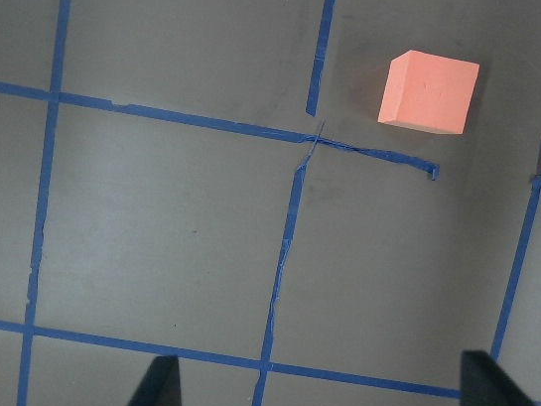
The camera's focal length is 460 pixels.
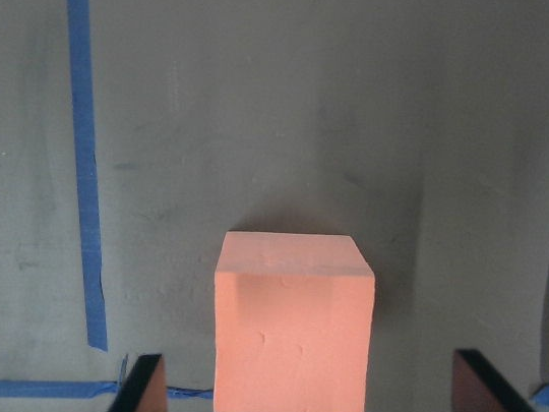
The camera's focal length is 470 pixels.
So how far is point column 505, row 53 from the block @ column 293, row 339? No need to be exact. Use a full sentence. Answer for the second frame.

The estimated distance from the block @ column 293, row 339 to point column 505, row 53 is 162 millimetres.

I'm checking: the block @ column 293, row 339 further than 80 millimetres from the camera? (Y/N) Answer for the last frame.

Y

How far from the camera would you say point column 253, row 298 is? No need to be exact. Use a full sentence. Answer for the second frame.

From the lens, point column 253, row 298 is about 179 millimetres away.

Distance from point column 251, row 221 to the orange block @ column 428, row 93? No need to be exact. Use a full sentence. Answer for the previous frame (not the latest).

The vector from the orange block @ column 428, row 93 to point column 251, row 221 has a length of 203 millimetres.

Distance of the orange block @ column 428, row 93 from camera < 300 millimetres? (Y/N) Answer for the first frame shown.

N

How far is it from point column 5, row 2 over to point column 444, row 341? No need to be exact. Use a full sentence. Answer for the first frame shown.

As the crow flies, point column 5, row 2 to point column 444, row 341 is 544 millimetres.

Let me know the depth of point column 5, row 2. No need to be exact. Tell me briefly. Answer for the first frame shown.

The depth of point column 5, row 2 is 430 millimetres.

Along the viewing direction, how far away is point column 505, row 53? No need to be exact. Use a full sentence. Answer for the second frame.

Measured from the camera, point column 505, row 53 is 218 millimetres away.

